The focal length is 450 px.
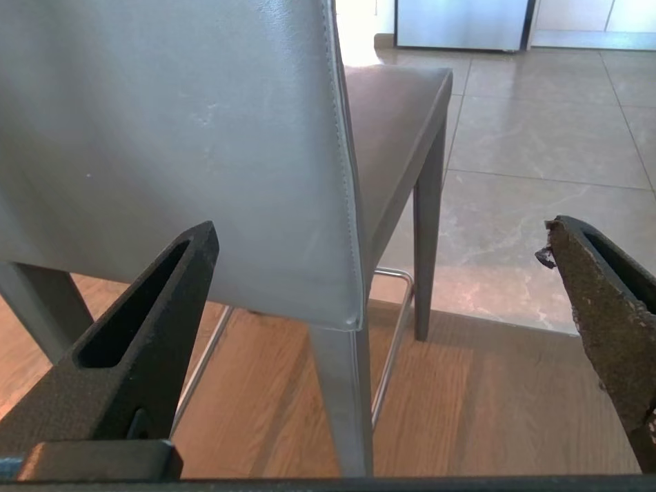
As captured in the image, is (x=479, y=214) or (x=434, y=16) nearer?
(x=479, y=214)

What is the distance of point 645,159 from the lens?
4.295 ft

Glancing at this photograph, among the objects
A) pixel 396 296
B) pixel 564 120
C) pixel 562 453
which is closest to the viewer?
pixel 562 453

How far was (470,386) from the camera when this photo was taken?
2.673ft

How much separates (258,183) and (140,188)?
0.08 metres

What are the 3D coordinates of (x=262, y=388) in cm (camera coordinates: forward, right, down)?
(86.8, -12.6, 27.8)

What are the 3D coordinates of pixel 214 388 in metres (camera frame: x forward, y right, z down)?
(0.883, -0.222, 0.283)

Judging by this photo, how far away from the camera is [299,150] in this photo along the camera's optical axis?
0.21 meters

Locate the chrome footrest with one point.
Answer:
(394, 350)

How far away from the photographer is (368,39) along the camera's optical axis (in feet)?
7.59

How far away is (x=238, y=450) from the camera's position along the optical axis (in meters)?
0.79

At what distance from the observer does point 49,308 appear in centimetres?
45.5

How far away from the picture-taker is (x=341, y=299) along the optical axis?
280 mm

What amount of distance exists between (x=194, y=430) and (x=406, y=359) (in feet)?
1.39

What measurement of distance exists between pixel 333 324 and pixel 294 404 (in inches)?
23.23

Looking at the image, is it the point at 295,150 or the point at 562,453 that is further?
the point at 562,453

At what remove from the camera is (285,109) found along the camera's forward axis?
19.5cm

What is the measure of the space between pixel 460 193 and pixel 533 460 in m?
0.77
